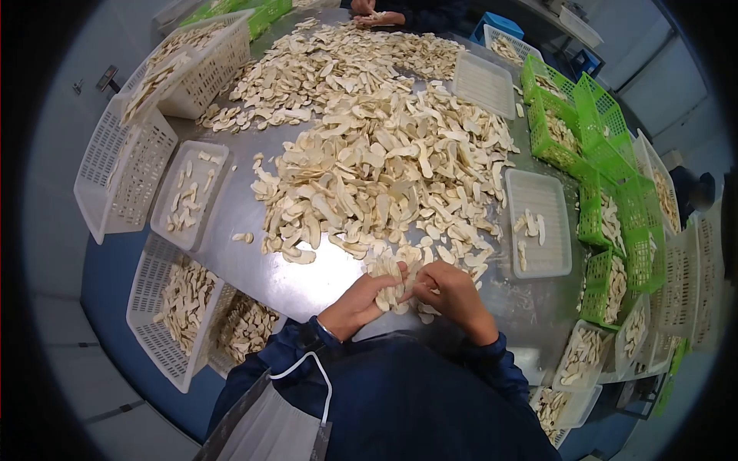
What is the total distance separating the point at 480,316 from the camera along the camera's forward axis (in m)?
0.32

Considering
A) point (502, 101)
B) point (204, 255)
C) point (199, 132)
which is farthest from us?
point (502, 101)

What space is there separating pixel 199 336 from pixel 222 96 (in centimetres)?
73.4

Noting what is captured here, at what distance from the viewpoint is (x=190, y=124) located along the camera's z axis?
19.73 inches

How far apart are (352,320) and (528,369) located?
462mm

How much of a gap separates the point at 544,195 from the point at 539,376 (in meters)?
0.49

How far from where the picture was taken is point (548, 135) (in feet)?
1.57

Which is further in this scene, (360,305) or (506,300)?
(506,300)

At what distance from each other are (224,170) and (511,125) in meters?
0.80

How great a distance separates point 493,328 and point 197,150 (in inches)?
31.46

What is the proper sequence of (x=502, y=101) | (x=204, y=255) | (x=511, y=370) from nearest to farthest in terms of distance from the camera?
(x=511, y=370) < (x=204, y=255) < (x=502, y=101)

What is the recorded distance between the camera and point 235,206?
18.17 inches

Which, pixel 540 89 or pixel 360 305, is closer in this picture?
pixel 360 305

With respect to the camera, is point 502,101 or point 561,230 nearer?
point 561,230

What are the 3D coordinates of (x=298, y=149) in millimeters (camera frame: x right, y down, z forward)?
(-184, -173, 476)

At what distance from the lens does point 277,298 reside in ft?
1.40

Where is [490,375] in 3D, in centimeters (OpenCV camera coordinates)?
(17.5, 23.8, 29.4)

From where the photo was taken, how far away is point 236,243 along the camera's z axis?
0.44 meters

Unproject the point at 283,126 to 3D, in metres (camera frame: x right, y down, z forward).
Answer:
(-0.246, -0.255, 0.513)

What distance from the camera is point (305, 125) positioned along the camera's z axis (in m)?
0.52

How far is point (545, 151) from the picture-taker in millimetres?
528

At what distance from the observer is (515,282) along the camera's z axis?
1.556 ft

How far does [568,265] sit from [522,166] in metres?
0.30
